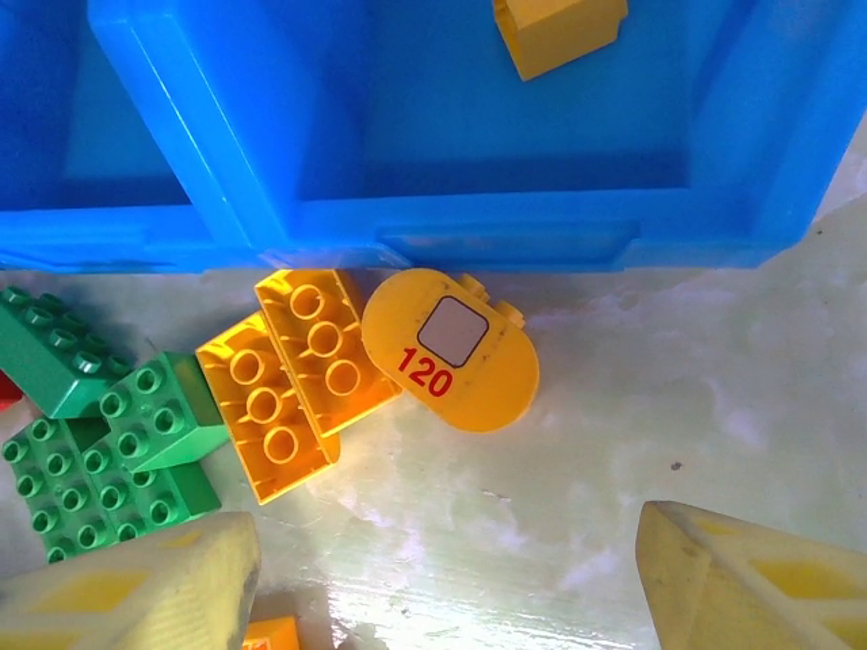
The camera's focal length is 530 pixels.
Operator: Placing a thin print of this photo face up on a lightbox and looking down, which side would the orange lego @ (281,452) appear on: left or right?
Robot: left
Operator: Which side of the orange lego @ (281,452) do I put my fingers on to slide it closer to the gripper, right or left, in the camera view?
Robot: left
